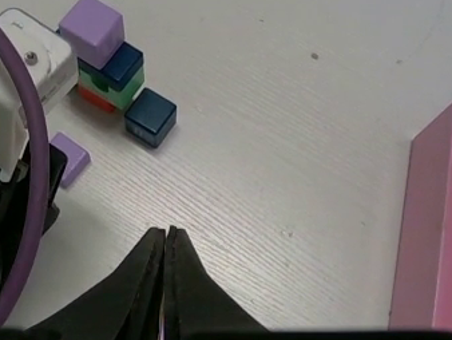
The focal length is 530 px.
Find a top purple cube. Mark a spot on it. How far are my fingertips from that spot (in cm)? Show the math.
Where the fingertips would meet: pixel (166, 241), depth ≈ 14.9 cm
Top purple cube: pixel (91, 27), depth ≈ 32.7 cm
Ahead = object depth - fingertip depth = 32.7 - 14.9 = 17.8 cm
Right of the fingertips ≈ -5.5 cm
Down from the fingertips ≈ -11.4 cm
Total distance = √(ahead² + right² + down²) = √(17.8² + (-5.5)² + (-11.4)²) = 21.8 cm
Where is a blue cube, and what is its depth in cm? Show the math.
Location: (151, 115)
Edges: (138, 137), (163, 98)
Apparent size = √((163 - 138)² + (137 - 98)²) = 46 px
True size ≈ 3.6 cm
Distance = focal length · true size / apparent size = 530 · 3.6 / 46 = 41.5 cm
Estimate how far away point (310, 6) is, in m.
0.46
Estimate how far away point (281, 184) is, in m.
0.41
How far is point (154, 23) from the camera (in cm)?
45.1
